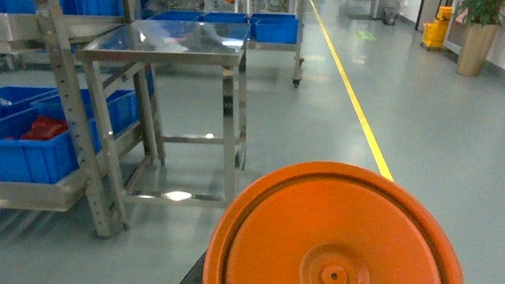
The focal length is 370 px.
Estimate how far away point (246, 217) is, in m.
0.070
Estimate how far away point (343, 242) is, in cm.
6.8
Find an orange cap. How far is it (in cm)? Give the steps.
Pixel: (334, 273)
Edge pixels: (204, 272), (461, 272)
Apparent size = 461 − 204 = 257 px
Physical size ≈ 4.7 cm
Depth = focal length × physical size ÷ apparent size = 370 × 4.7 ÷ 257 = 6.8 cm
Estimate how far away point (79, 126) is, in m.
1.255
